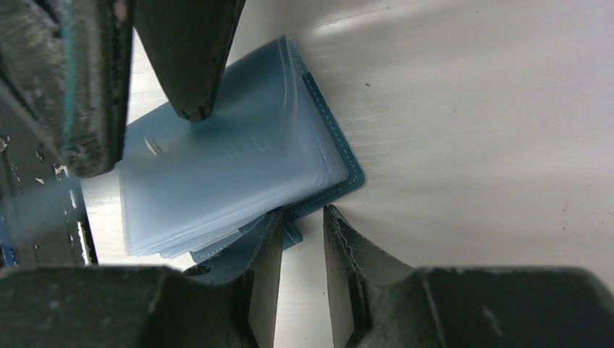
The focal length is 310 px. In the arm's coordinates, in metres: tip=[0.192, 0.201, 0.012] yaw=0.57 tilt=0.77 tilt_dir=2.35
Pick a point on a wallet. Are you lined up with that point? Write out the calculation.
Wallet: pixel (210, 172)
Going straight down, the gripper lands at: (303, 208)
Offset right in the picture: about -0.038 m
Offset up in the picture: about 0.019 m
Picture right, in the arm's axes = (cos(yaw), sin(yaw)) = (cos(0.57), sin(0.57)) = (0.842, 0.540)
Picture up, in the arm's axes = (-sin(yaw), cos(yaw)) = (-0.540, 0.842)
Move = offset right * picture right + offset up * picture up = -0.038 * (0.842, 0.540) + 0.019 * (-0.540, 0.842) = (-0.042, -0.005) m
New position = tip + move = (0.192, 0.201) + (-0.042, -0.005) = (0.150, 0.196) m
Distance to move = sqrt((-0.042)^2 + (-0.005)^2) = 0.042 m
Lined up (within 0.02 m)? 0.042 >= 0.02, so no
